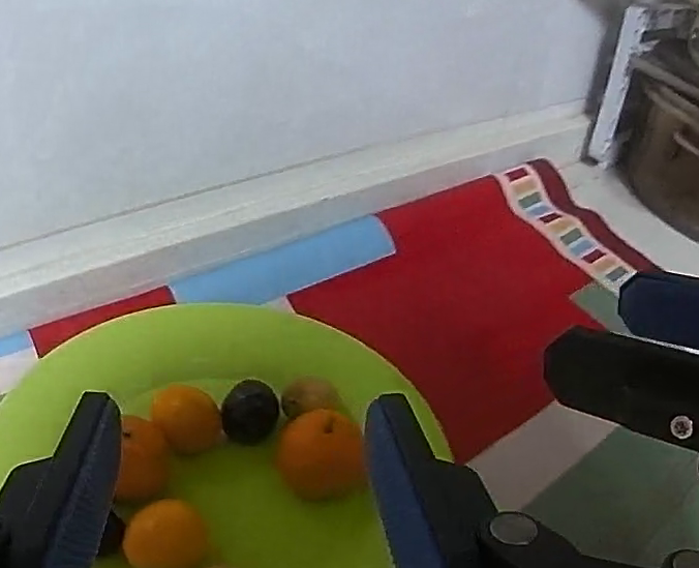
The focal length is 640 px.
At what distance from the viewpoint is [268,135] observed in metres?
0.373

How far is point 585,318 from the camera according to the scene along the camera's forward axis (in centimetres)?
41.6

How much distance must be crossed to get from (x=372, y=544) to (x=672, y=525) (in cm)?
16.8

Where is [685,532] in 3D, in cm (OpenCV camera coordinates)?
(18.4, 13.2, 28.9)

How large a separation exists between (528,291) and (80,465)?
0.375 m

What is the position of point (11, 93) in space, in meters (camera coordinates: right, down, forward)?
(-0.157, -0.090, 0.258)

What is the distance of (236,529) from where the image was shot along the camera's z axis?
10.41 inches

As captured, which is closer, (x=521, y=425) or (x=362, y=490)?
(x=362, y=490)

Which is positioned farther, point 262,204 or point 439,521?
point 262,204

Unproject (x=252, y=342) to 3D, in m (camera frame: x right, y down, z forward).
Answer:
(-0.052, 0.032, 0.339)

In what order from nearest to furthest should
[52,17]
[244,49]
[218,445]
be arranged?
[52,17]
[218,445]
[244,49]

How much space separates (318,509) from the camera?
277mm

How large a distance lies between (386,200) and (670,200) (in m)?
0.277

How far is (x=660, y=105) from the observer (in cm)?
49.5

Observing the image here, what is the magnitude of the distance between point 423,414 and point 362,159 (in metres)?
0.196

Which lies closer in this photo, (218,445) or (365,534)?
(365,534)

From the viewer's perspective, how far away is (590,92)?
1.919 ft

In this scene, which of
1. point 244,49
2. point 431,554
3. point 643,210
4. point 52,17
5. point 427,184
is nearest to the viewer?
point 431,554

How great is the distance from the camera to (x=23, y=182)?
28.9 centimetres

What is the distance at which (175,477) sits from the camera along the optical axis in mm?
278

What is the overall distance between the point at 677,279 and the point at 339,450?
164mm

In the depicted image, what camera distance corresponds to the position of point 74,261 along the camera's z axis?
32.6 centimetres

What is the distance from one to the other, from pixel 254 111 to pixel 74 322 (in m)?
0.160
